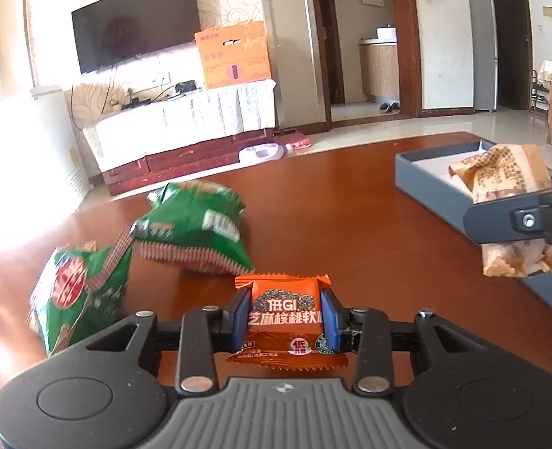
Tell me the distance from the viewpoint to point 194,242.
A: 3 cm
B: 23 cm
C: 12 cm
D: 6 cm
B

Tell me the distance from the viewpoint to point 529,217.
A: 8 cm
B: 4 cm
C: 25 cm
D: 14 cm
A

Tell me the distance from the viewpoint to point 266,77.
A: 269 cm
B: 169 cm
B

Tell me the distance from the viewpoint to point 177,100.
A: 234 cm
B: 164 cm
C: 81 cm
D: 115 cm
B

